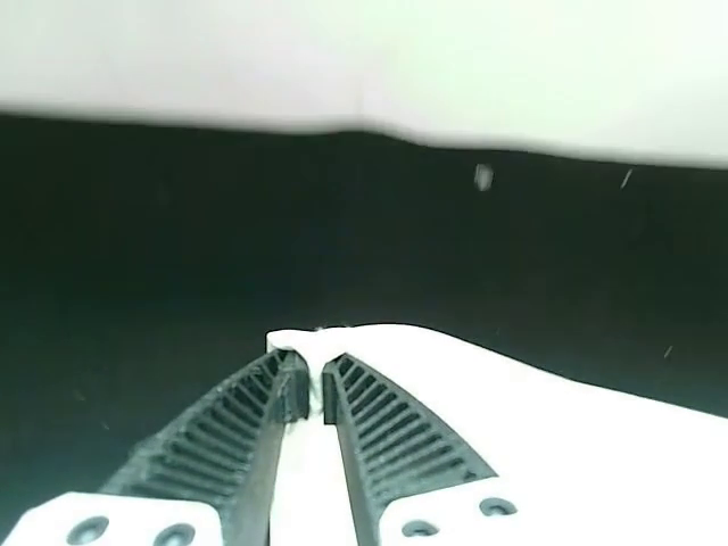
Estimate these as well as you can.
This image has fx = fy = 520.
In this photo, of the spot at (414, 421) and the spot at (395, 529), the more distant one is the spot at (414, 421).
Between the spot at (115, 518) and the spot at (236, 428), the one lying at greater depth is the spot at (236, 428).
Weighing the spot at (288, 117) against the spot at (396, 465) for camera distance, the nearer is the spot at (396, 465).
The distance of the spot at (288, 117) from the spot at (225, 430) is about 7 inches.
